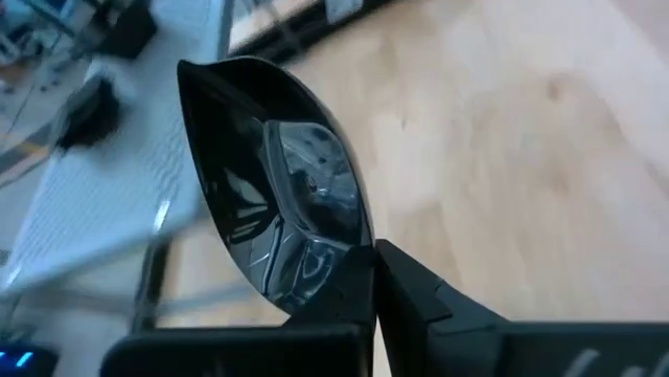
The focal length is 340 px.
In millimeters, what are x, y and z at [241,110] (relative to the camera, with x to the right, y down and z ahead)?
(-35, -30, 125)

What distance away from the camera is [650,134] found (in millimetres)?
231

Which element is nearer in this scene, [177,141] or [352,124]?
[177,141]

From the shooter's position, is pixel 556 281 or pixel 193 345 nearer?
pixel 193 345

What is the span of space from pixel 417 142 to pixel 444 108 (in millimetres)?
42

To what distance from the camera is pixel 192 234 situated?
16.73 inches

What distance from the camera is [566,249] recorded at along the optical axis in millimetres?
228

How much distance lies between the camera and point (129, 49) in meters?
0.349

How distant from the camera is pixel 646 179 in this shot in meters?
0.222

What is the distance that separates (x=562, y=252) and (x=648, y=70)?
0.153 metres

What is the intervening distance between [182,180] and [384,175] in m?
0.182

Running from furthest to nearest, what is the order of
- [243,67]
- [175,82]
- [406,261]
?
[175,82]
[243,67]
[406,261]

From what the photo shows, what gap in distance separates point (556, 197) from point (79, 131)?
389 millimetres

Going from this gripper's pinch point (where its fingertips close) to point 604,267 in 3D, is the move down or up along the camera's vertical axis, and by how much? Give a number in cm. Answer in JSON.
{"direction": "down", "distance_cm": 2.9}

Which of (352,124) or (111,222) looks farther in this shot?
(352,124)

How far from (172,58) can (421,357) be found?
31.7cm

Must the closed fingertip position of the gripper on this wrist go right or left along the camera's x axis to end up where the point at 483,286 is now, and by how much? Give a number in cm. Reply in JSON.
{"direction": "right", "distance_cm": 9.6}

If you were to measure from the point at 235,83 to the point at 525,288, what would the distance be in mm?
224

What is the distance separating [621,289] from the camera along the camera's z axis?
0.205 m

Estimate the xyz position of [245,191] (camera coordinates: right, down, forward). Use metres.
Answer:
(-0.036, 0.000, 0.131)

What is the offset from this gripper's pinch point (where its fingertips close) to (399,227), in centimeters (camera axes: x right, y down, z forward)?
(4.4, 1.2, 18.5)

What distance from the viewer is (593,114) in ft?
0.834

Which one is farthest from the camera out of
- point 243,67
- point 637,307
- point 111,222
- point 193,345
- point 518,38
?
point 518,38

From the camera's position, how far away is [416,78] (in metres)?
0.354

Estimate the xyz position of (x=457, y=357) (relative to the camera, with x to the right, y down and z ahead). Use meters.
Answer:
(0.017, 0.023, 0.046)

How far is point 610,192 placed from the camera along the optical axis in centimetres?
22.8

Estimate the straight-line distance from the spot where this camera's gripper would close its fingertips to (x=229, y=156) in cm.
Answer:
6.4
